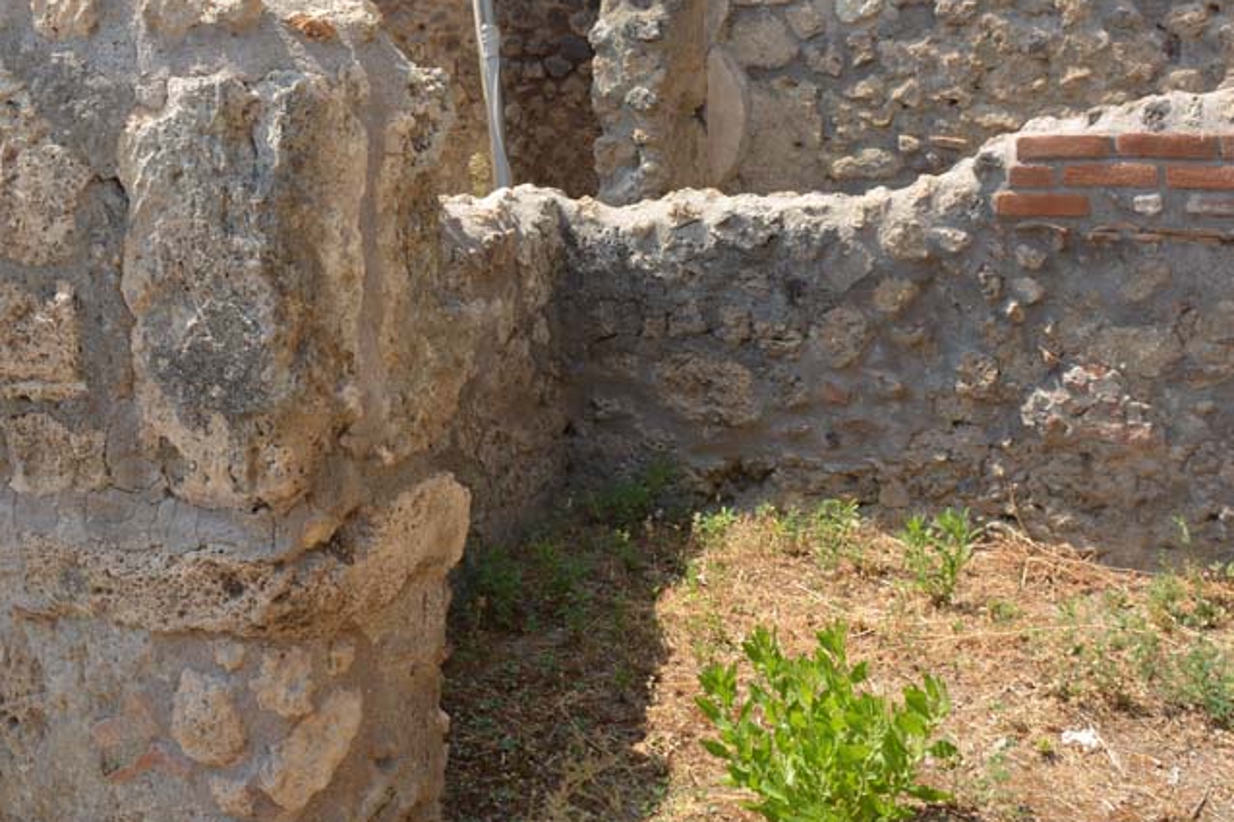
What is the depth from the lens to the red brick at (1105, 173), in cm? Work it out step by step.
Edges: (1063, 173), (1159, 175)
Real size across the line of sight ≈ 29.4 cm
Size in the image = √((1159 - 1063)² + (175 - 173)²) = 96 px
Focal length ≈ 1480 px
Depth = focal length × real size / size in the image = 1480 × 29.4 / 96 = 453.2 cm
